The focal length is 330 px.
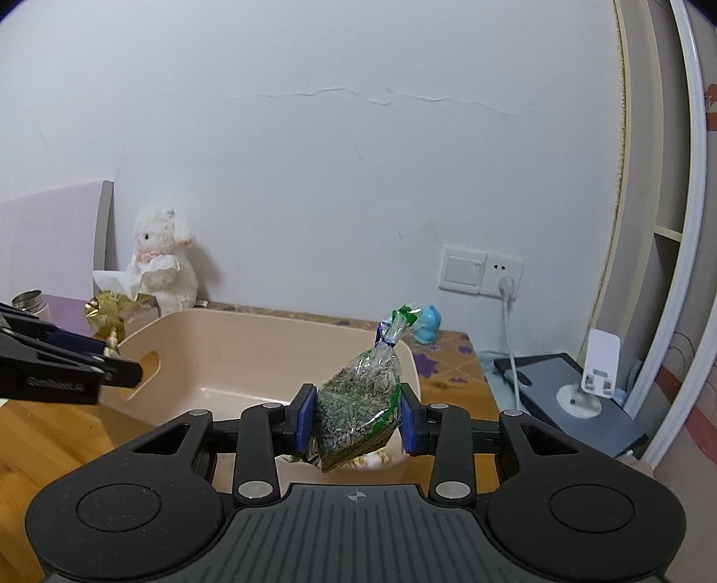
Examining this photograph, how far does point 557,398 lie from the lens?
526 mm

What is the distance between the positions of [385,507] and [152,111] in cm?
83.3

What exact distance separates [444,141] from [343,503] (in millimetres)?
631

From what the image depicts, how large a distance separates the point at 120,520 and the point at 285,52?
716mm

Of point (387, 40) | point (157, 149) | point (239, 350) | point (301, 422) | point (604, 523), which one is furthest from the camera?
point (157, 149)

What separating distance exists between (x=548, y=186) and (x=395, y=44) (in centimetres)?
41.1

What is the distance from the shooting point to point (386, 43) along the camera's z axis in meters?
0.479

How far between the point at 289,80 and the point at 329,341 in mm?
508

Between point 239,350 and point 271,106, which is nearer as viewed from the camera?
point 239,350

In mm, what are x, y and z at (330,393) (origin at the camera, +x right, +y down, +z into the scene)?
(-12, 32, 131)

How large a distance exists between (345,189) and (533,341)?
0.529 metres

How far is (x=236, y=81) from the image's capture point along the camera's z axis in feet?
1.704

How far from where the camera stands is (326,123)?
0.553 meters

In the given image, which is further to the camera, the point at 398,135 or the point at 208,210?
the point at 208,210

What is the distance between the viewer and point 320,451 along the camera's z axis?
12.0 centimetres

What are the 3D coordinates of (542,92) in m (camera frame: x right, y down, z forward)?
(0.363, -0.439, 0.483)

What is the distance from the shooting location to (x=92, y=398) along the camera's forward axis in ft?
0.410

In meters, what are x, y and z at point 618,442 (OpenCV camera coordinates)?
(0.441, 0.222, 0.410)

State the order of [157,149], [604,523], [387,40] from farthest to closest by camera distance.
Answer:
[157,149], [387,40], [604,523]

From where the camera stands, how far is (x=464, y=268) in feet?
2.099

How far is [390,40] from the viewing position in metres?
0.475

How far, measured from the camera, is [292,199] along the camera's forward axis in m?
0.614

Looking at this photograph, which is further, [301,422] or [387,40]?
[387,40]
